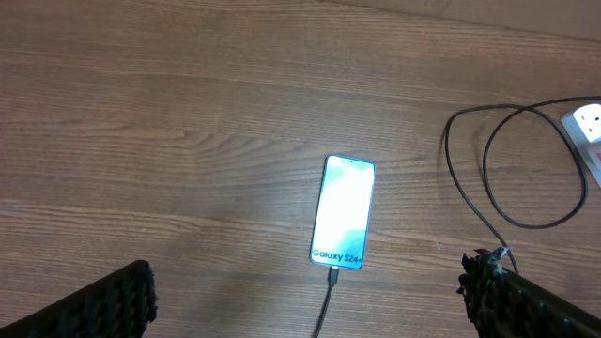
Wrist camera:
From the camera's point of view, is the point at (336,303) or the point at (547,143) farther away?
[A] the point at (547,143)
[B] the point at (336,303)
A
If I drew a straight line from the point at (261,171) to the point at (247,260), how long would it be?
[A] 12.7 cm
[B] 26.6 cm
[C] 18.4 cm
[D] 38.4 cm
A
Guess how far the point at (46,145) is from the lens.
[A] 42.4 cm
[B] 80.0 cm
A
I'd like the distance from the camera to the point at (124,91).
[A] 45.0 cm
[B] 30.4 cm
A
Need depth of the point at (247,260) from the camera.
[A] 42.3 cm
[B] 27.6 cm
A
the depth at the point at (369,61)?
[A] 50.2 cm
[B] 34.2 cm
A
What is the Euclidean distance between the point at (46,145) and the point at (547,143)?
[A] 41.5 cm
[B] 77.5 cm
B
